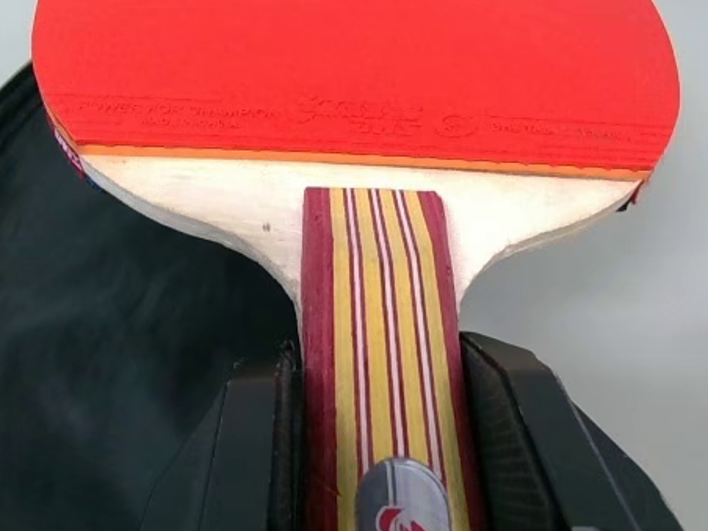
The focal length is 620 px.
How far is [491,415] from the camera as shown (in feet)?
0.250

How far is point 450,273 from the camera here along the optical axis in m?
0.100

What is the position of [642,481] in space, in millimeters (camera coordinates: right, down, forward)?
(30, 22, 63)

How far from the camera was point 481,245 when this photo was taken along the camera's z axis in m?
0.113

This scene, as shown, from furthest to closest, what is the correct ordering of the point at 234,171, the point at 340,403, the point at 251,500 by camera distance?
the point at 234,171, the point at 340,403, the point at 251,500

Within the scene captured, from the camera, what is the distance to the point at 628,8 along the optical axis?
0.146 metres

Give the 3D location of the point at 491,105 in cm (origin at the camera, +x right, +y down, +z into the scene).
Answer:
(2.8, -3.2, 12.9)

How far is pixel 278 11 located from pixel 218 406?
0.303 ft

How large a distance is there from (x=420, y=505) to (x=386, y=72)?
0.088 m

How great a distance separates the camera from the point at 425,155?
12.2 cm

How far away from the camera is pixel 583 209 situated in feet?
0.395

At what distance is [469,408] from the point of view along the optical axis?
85 mm

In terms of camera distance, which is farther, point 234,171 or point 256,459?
point 234,171

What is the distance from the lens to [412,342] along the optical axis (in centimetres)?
8.9

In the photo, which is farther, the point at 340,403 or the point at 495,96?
the point at 495,96

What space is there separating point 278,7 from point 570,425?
10.3cm

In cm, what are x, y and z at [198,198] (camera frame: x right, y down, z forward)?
(-2.8, -1.2, 11.2)

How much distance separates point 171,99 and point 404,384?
2.86 inches

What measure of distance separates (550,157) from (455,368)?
5.8 cm

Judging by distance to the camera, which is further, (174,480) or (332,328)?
(332,328)

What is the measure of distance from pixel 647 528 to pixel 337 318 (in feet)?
0.154

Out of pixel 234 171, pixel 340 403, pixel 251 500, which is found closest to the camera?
pixel 251 500

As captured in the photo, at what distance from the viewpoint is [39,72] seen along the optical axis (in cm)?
11.8
